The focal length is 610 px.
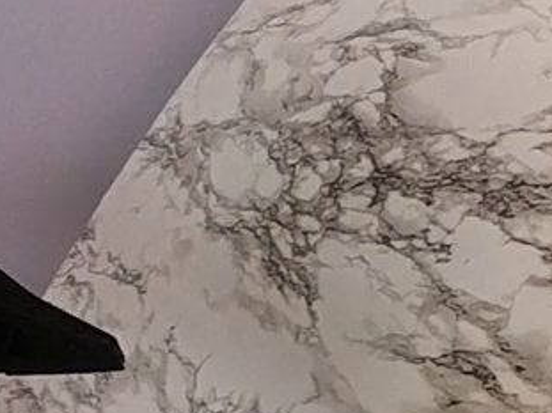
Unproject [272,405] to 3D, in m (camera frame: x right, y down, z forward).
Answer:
(-0.003, 0.116, 0.347)

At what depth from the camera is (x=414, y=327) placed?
0.31 meters

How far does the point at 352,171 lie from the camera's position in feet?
1.33

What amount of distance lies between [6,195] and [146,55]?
23.0 centimetres

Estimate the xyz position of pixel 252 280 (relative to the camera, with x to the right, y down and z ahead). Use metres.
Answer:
(-0.016, 0.051, 0.416)

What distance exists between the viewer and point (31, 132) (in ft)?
2.14

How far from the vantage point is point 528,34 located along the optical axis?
14.39 inches

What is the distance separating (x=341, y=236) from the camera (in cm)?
38.1

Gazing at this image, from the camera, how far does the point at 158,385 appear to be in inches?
16.79

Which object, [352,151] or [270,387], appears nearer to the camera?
[270,387]

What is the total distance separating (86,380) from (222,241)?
17.7cm

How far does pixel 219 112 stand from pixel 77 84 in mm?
208

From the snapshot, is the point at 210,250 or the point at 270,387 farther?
the point at 210,250

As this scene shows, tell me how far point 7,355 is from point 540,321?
232 millimetres

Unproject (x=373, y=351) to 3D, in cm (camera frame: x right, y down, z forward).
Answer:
(5.2, 7.8, 32.0)

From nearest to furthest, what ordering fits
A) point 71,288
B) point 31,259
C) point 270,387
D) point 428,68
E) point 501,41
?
point 270,387 < point 501,41 < point 428,68 < point 71,288 < point 31,259

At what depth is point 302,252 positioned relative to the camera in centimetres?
39.7

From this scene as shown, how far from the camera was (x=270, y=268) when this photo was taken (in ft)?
1.34

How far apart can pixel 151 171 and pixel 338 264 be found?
0.29 m

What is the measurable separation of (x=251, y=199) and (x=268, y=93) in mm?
116

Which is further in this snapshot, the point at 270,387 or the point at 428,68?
the point at 428,68

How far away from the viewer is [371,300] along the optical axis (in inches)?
13.35

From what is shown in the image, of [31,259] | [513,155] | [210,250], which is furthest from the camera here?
[31,259]
